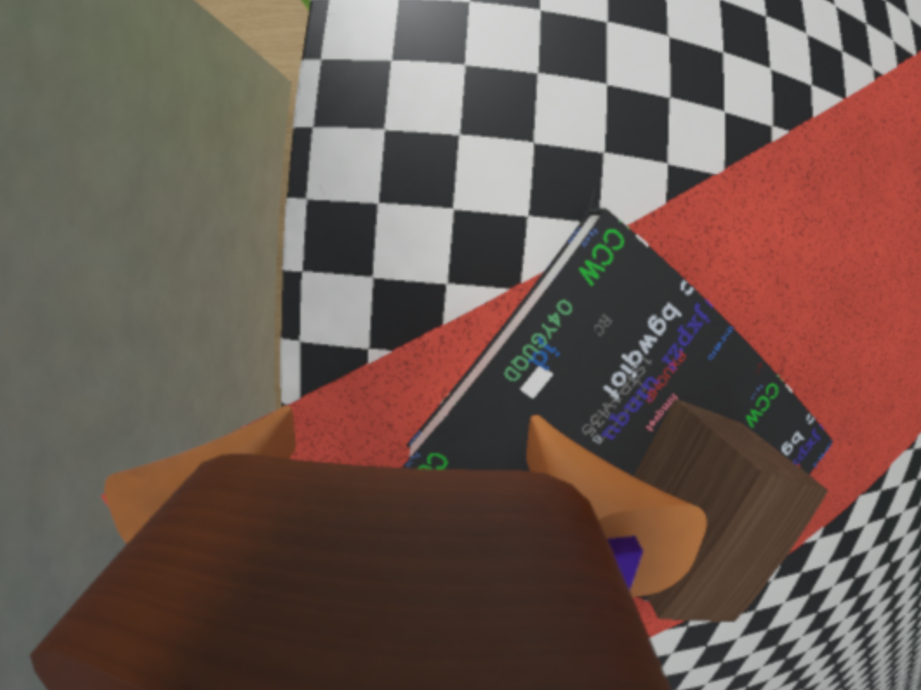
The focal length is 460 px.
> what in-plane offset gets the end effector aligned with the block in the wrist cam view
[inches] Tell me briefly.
4.1 in right and 0.9 in down should do it.
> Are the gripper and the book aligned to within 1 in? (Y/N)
N
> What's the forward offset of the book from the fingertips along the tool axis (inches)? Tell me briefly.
Still 1.8 in.
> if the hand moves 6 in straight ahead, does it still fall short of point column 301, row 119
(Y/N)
N
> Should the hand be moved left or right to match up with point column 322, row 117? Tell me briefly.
Hmm, left.
